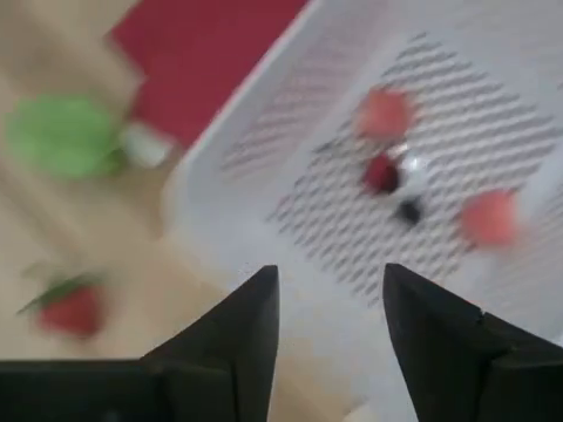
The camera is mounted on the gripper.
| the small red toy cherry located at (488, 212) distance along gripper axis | 10cm |
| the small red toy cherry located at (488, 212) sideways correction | right: 9cm |
